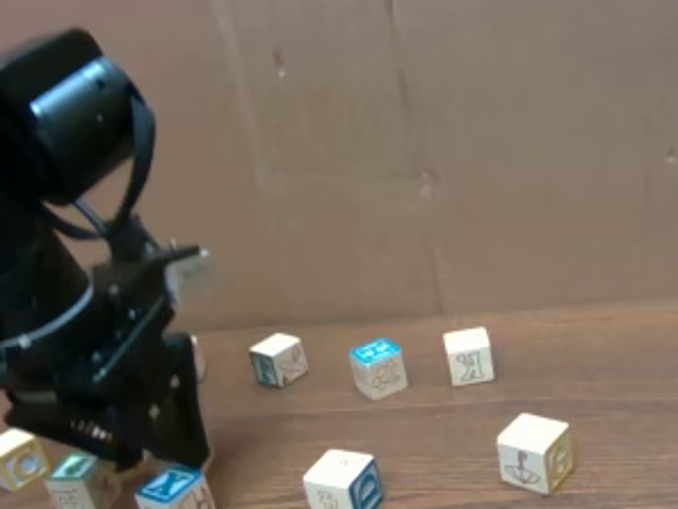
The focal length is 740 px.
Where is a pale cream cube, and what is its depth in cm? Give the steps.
Position in the image: (14, 459)
Endpoints: (1, 433), (26, 484)
Size in the image = sqrt((26 - 1)**2 + (484 - 433)**2) = 57 px
Real size ~ 4.0 cm
Distance = focal length * real size / size in the image = 740 * 4.0 / 57 = 51.9 cm
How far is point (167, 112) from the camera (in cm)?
63.5
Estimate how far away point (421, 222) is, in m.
0.622
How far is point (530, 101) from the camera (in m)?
0.557
